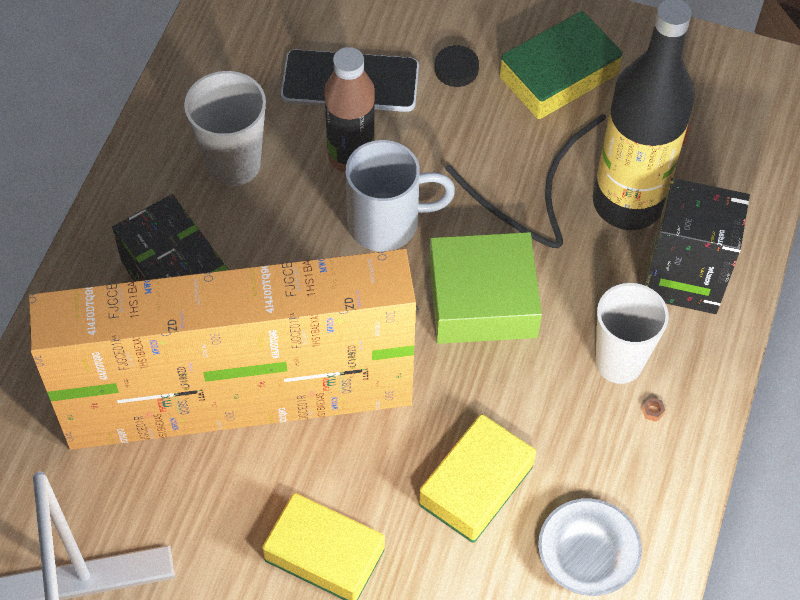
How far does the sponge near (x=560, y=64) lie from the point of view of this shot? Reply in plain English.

Roughly 172 centimetres.

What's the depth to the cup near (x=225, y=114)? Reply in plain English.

The camera is 167 centimetres from the cup near (x=225, y=114).

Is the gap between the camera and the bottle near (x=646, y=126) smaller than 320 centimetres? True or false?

True

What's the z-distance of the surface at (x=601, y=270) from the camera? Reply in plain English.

Roughly 163 centimetres from the viewpoint.

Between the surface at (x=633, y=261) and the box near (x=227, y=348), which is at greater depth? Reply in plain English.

The surface at (x=633, y=261) is deeper.

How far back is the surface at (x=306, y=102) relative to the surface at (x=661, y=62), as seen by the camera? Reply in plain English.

It's 27 centimetres farther away.

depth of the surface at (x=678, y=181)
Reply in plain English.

Estimated at 154 centimetres.

